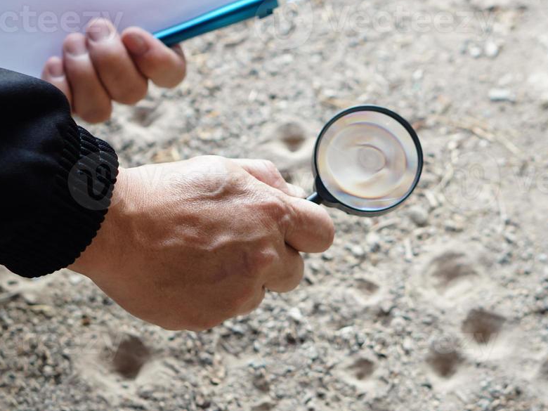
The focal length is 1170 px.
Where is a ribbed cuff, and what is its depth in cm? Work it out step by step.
Location: (66, 208)
Edges: (27, 276), (105, 142)
Size in the image = sqrt((105 - 27)^2 + (276 - 142)^2) = 155 px
True size ≈ 8.3 cm
Distance from the camera = focal length * true size / size in the image = 1170 * 8.3 / 155 = 62.7 cm
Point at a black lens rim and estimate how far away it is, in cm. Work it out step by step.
Location: (338, 203)
Edges: (326, 204), (405, 119)
Size in the image = sqrt((405 - 326)^2 + (204 - 119)^2) = 116 px
True size ≈ 6.7 cm
Distance from the camera = focal length * true size / size in the image = 1170 * 6.7 / 116 = 67.6 cm
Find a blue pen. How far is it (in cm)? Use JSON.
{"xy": [226, 16], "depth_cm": 72.3}
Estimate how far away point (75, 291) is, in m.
0.86
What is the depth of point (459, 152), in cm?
93.1
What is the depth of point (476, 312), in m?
0.86
